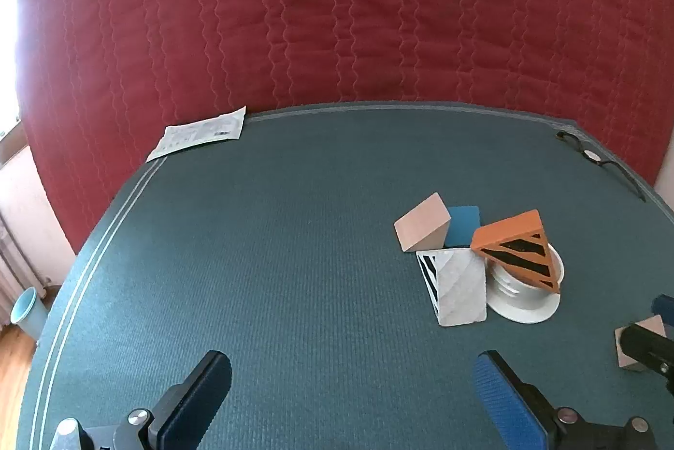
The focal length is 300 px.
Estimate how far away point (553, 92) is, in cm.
40.2
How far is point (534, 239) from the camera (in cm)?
13.1
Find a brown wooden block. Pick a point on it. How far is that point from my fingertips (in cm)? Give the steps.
Where the fingertips would meet: pixel (354, 344), depth ≈ 13.1 cm
Brown wooden block: pixel (421, 230), depth ≈ 19.0 cm
Ahead = object depth - fingertip depth = 19.0 - 13.1 = 5.9 cm
Right of the fingertips ≈ 4.3 cm
Down from the fingertips ≈ -5.8 cm
Straight-line distance = √(ahead² + right² + down²) = √(5.9² + 4.3² + (-5.8)²) = 9.3 cm
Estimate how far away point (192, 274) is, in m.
0.19
